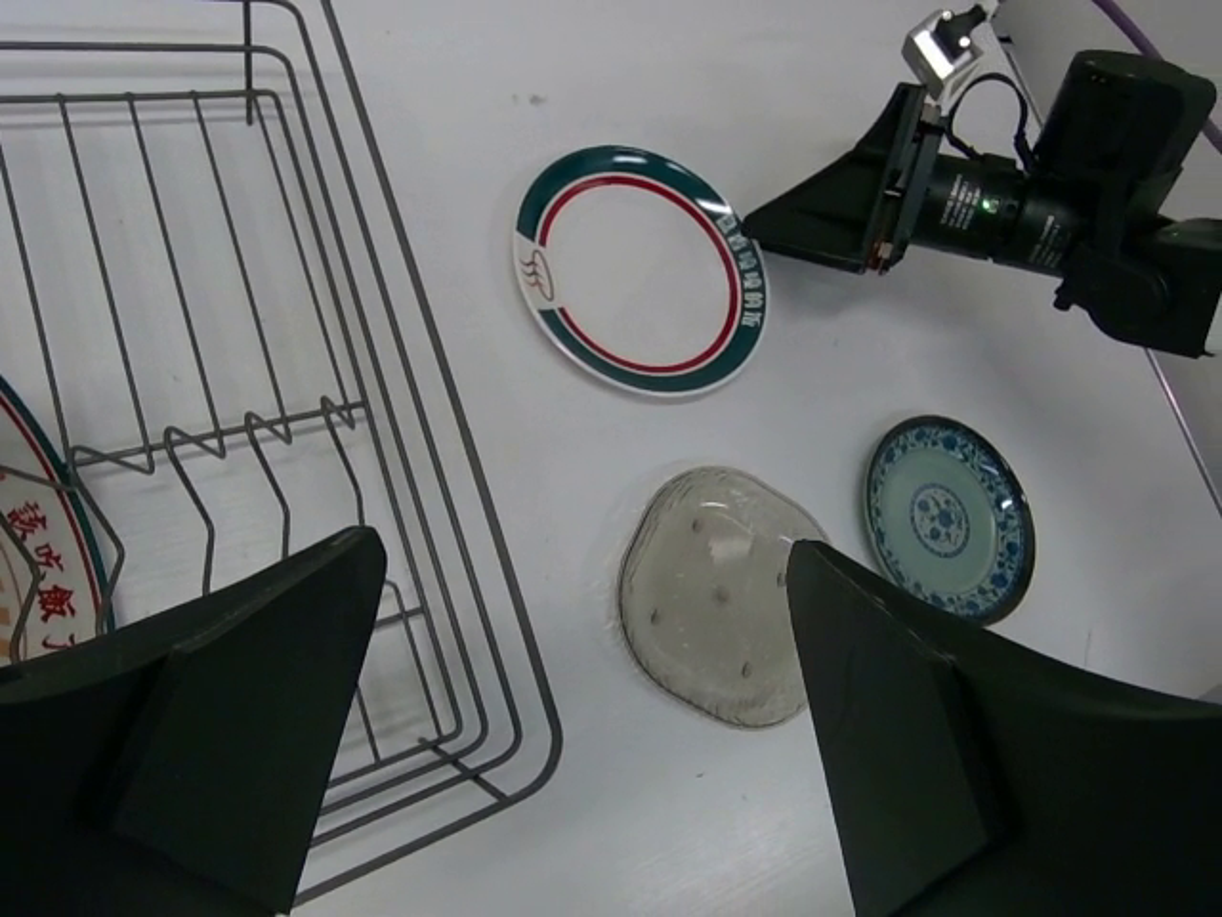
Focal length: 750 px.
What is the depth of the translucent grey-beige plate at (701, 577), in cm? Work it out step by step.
Real size ≈ 14.8 cm
Edges: (703, 712), (734, 471)
Apparent size = √((734 - 703)² + (712 - 471)²) = 243 px
Depth = focal length × real size / apparent size = 750 × 14.8 / 243 = 45.7 cm
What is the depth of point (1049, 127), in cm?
41.5
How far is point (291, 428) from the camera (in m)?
0.39
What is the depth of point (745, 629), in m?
0.45
